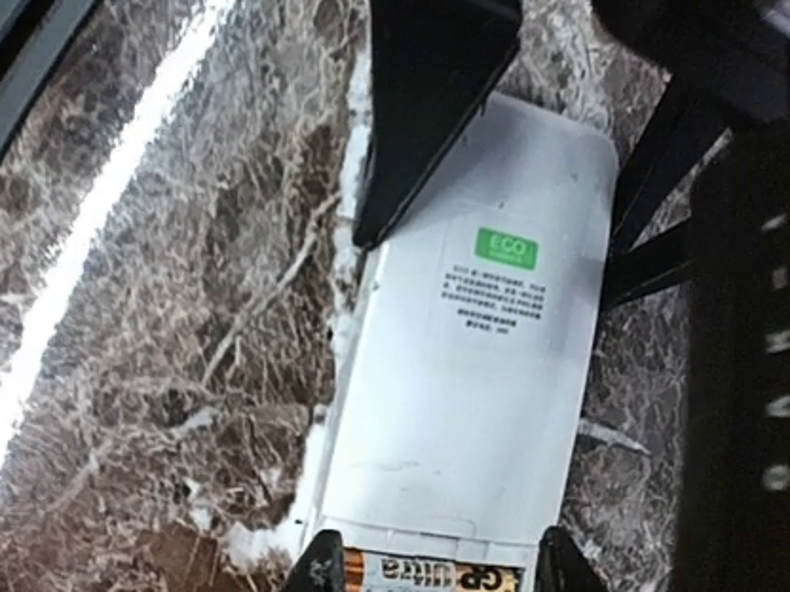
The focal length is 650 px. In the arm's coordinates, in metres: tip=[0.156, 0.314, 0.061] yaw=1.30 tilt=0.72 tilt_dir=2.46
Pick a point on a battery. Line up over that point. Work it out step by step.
Battery: pixel (399, 577)
Where the gripper would land: (386, 511)
Error right in the picture ≈ 0.002 m
Error up in the picture ≈ -0.016 m
Picture right, in the arm's axes = (cos(yaw), sin(yaw)) = (cos(1.30), sin(1.30)) = (0.267, 0.964)
Picture up, in the arm's axes = (-sin(yaw), cos(yaw)) = (-0.964, 0.267)
Move = error right × picture right + error up × picture up = 0.002 × (0.267, 0.964) + (-0.016) × (-0.964, 0.267) = (0.016, -0.002) m
Target = tip + move = (0.156, 0.314) + (0.016, -0.002) = (0.172, 0.312) m
Distance to move = √(0.016² + (-0.002)²) = 0.016 m
Lined up before the move (within 0.02 m)? 0.016 < 0.02, so yes
